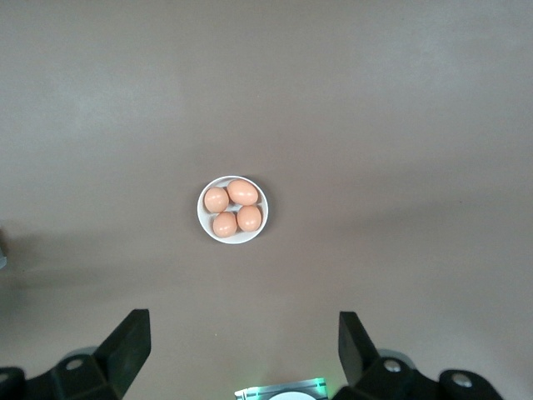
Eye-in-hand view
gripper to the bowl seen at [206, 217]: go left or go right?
That's left.
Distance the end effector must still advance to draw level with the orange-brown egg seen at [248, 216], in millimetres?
Still 380 millimetres.
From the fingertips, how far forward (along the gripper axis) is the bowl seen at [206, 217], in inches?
15.5 inches or so.
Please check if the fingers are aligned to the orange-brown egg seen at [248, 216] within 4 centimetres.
Yes.
